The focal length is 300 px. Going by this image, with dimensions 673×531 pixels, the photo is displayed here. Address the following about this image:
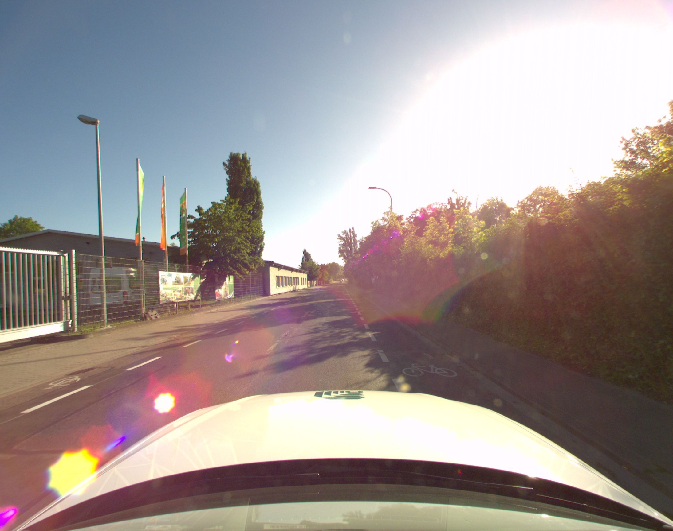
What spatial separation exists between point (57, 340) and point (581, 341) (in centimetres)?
1266

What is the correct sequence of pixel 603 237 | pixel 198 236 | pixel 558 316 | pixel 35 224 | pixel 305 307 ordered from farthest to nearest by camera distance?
pixel 35 224 → pixel 198 236 → pixel 305 307 → pixel 558 316 → pixel 603 237

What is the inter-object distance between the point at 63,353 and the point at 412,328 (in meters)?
9.22

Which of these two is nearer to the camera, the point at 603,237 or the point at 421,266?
the point at 603,237

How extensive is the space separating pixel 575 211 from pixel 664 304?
1885 mm

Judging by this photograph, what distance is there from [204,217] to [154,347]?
45.7ft

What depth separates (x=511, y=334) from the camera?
6.86m

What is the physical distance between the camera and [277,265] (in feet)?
120

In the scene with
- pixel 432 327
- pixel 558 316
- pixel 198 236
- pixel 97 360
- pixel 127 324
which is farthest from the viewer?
pixel 198 236

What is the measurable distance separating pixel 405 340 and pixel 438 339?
0.80m

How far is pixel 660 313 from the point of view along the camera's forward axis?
389 cm

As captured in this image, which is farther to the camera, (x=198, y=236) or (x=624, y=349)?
(x=198, y=236)

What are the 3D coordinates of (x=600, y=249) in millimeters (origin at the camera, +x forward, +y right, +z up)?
(4782, 4198, 237)

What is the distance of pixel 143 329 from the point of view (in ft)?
34.3

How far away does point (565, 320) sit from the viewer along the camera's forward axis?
18.1 feet

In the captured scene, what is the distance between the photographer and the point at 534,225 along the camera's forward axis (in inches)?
253

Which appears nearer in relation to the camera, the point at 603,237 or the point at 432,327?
the point at 603,237

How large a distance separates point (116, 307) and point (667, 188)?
14415 mm

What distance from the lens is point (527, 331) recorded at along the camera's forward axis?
656 cm

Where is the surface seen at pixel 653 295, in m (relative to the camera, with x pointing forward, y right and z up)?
(4.01, 4.24, -0.40)

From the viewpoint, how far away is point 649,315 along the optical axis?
13.3ft

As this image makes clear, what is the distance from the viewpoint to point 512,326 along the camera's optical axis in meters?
7.15

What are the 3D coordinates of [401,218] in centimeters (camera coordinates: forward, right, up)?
(2376, 511, 365)
